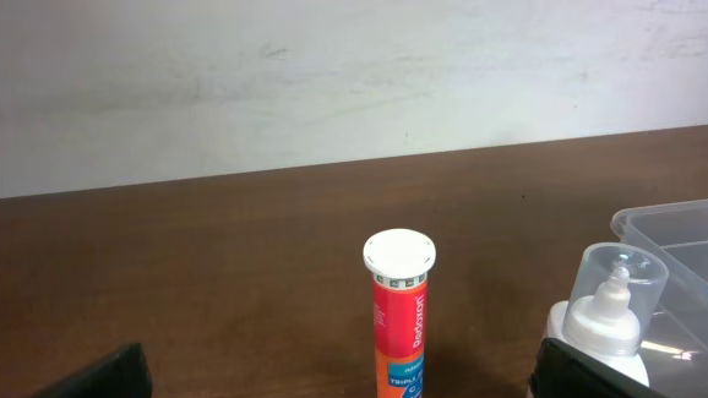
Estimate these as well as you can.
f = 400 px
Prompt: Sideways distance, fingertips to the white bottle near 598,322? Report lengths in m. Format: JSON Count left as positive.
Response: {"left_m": -0.120}

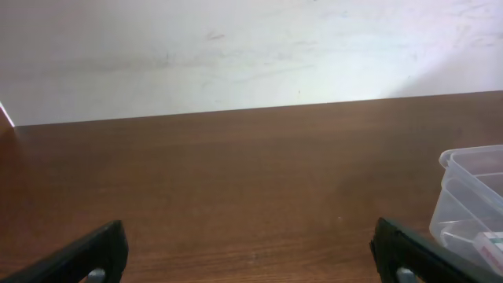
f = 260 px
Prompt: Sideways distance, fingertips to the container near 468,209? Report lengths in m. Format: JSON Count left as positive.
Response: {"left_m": -0.203}

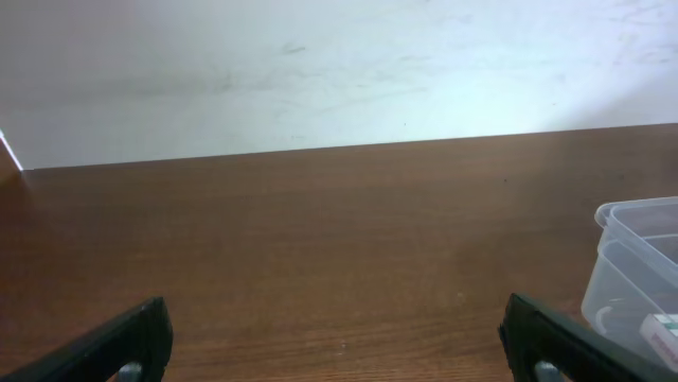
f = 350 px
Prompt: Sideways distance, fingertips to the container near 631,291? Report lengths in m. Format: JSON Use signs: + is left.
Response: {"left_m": -0.215}

